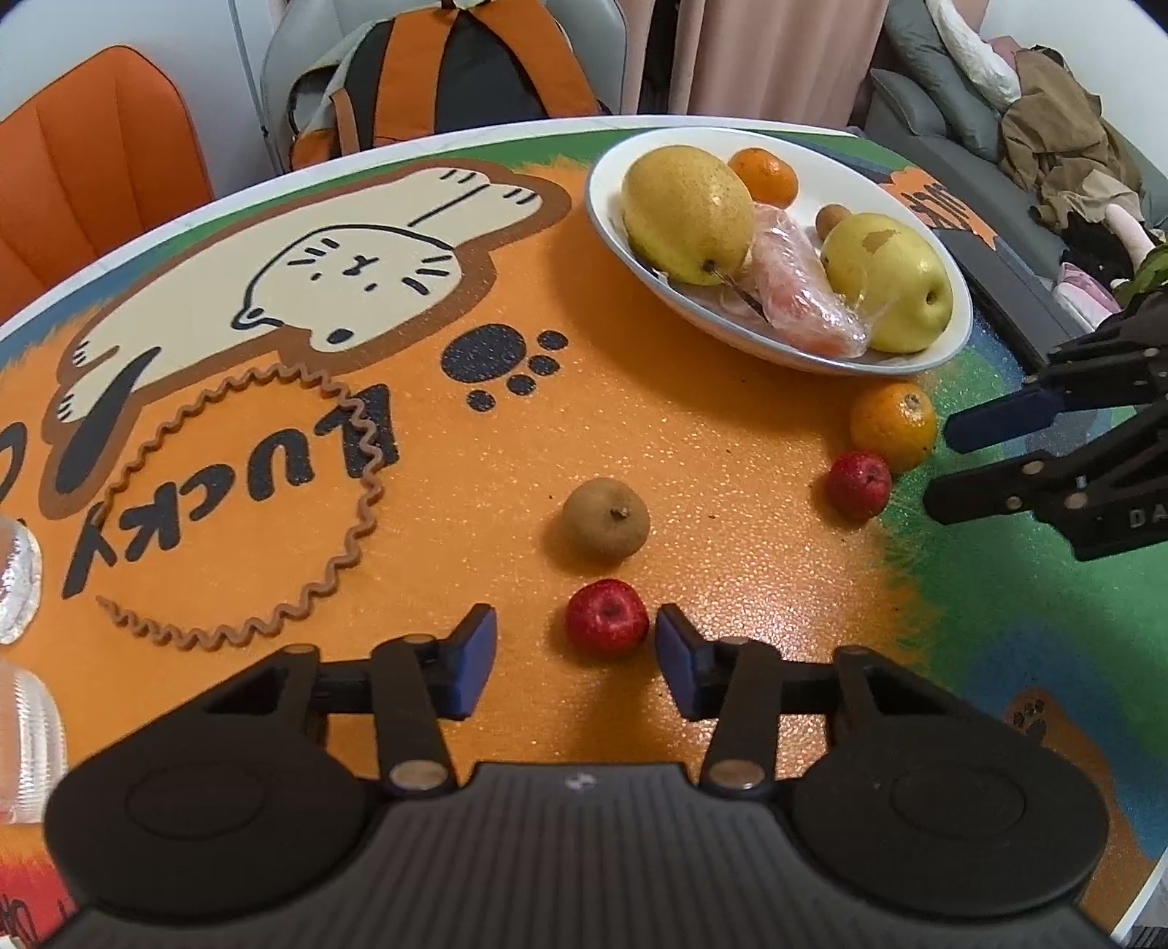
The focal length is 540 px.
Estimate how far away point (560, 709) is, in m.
0.16
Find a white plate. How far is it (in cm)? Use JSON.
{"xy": [825, 182], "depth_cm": 27.7}
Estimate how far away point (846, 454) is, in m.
0.19
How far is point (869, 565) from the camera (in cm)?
18.7
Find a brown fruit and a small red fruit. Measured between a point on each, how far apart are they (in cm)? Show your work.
Brown fruit: at (606, 518), depth ~ 16.6 cm
Small red fruit: at (606, 617), depth ~ 15.3 cm
Offset in the image plane ~ 2.8 cm
Depth offset = 16.6 - 15.3 = 1.3 cm
Total distance = sqrt(offset in the image plane**2 + depth offset**2) = sqrt(2.8**2 + 1.3**2) = 3.1 cm
